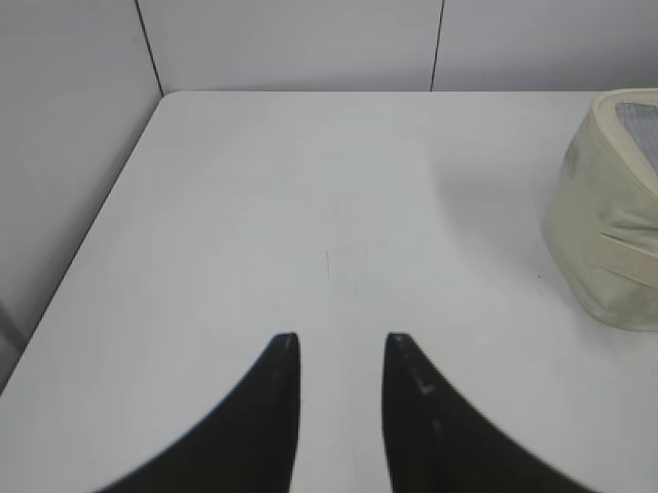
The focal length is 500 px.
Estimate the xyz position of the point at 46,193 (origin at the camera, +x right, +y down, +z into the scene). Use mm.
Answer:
(-270, -35, 489)

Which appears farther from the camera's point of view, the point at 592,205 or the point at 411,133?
the point at 411,133

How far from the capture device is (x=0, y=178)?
1.403 ft

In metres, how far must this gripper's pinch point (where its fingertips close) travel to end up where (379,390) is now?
0.28

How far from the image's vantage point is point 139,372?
40.5 centimetres

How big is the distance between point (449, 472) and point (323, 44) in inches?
27.38

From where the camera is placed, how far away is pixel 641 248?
0.38 meters

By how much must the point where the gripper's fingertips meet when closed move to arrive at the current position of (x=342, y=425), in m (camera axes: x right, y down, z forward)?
(0.007, 0.107, 0.248)

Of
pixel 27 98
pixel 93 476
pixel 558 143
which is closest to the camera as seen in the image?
pixel 93 476

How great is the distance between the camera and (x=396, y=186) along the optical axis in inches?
22.23

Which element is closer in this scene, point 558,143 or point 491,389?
point 491,389

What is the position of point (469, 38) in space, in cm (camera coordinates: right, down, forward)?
(19.3, -26.3, 69.9)

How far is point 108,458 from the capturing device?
0.36m

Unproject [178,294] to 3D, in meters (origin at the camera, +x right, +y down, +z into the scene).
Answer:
(-0.137, 0.059, 0.461)

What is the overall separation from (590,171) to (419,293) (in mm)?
170

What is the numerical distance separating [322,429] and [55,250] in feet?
1.06

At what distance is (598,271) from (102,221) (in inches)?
18.81

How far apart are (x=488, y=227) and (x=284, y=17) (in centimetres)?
38.9

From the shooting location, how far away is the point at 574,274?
0.45 metres

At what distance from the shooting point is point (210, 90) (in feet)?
2.43

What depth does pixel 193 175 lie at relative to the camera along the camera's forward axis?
59.1 centimetres

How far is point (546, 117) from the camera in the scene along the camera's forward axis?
65.9 cm

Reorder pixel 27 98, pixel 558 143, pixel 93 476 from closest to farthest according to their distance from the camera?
pixel 93 476 < pixel 27 98 < pixel 558 143

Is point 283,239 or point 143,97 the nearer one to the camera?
point 283,239

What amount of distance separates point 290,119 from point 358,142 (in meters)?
0.10

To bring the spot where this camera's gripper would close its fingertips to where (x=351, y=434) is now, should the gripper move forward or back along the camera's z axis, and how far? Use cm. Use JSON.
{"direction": "forward", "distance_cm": 24.3}

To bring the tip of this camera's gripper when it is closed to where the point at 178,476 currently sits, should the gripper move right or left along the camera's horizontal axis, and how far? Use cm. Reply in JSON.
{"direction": "left", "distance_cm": 2.2}
